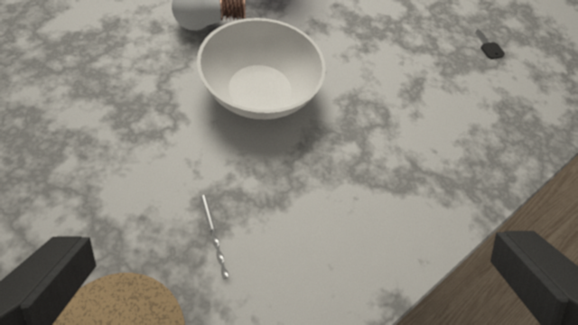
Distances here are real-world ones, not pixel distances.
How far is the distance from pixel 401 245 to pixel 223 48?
24.4 centimetres

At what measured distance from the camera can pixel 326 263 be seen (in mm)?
312

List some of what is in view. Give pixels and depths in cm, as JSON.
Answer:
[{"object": "bowl", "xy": [261, 68], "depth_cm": 40.3}, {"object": "bulb", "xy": [206, 12], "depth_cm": 40.0}, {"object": "key", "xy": [489, 47], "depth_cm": 46.2}]

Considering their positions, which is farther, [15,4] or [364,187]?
[15,4]

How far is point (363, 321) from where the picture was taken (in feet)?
0.96

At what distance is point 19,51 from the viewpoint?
0.38 m

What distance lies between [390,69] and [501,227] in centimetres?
120.9

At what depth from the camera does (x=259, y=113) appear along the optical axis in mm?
331

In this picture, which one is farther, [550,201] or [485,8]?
[550,201]

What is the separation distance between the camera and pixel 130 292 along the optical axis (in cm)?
28.0

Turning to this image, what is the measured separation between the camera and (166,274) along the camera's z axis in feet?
0.96

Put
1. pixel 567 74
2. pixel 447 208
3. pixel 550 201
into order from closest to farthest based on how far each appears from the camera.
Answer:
pixel 447 208, pixel 567 74, pixel 550 201

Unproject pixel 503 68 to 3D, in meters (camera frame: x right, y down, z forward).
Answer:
(0.244, -0.107, 0.451)

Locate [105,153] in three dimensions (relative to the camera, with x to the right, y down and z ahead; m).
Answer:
(-0.157, -0.008, 0.339)

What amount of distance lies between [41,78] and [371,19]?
0.35 metres

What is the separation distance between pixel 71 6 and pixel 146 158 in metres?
0.21

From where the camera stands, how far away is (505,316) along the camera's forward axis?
1.24 meters

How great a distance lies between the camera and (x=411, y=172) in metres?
0.36
